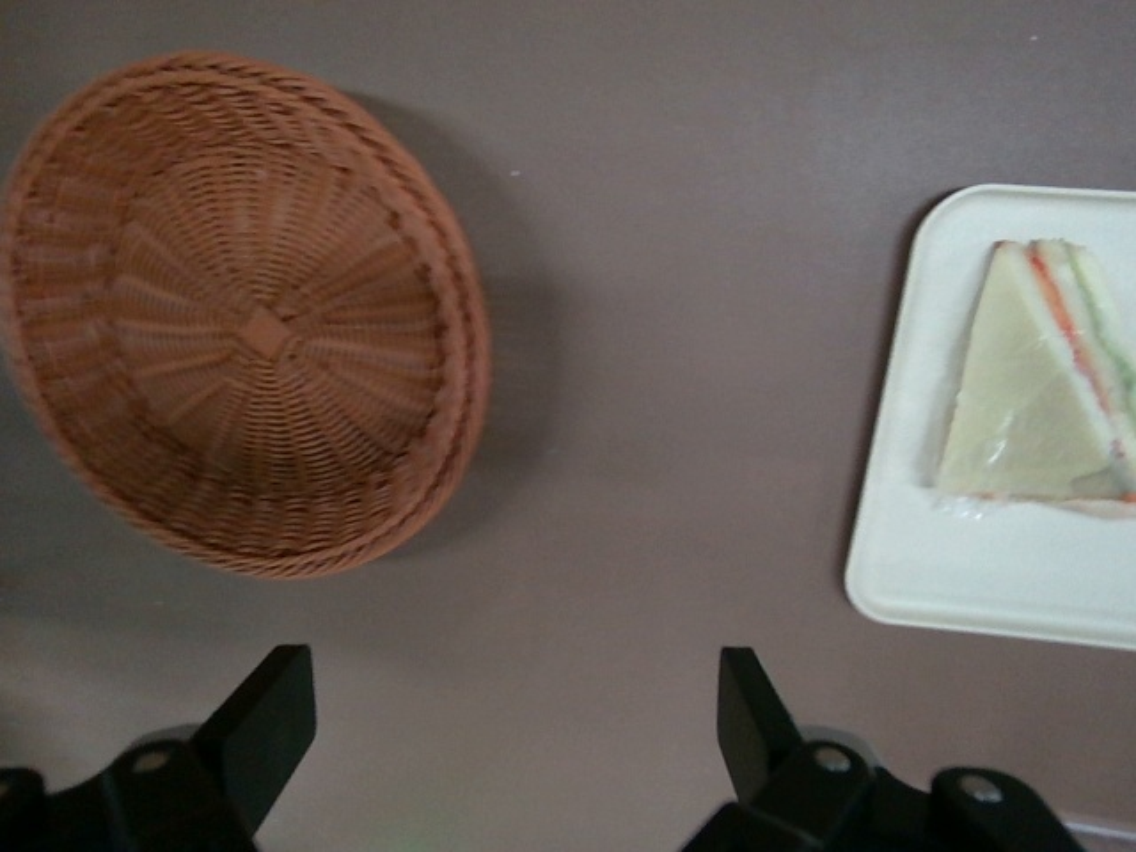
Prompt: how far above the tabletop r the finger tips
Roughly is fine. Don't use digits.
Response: eleven inches

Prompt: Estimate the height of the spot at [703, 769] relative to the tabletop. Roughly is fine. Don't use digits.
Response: zero inches

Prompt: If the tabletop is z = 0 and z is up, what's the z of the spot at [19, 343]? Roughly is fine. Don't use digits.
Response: two inches

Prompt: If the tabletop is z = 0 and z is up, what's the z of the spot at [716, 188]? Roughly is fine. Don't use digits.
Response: zero inches

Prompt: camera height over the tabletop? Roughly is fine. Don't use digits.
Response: sixteen inches

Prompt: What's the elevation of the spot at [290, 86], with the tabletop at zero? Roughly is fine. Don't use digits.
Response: two inches

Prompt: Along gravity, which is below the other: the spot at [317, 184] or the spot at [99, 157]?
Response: the spot at [317, 184]

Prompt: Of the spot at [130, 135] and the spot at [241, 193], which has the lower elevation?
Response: the spot at [241, 193]

